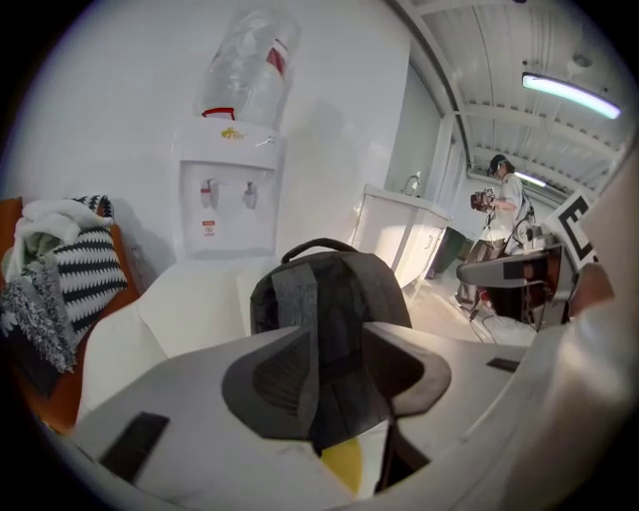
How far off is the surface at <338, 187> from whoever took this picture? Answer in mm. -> 898
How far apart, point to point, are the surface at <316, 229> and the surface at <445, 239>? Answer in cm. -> 156.2
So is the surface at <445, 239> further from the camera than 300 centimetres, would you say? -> No.
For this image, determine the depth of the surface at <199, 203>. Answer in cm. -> 28.9
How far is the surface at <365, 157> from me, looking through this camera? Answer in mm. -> 918
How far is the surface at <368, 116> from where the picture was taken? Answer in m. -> 0.777
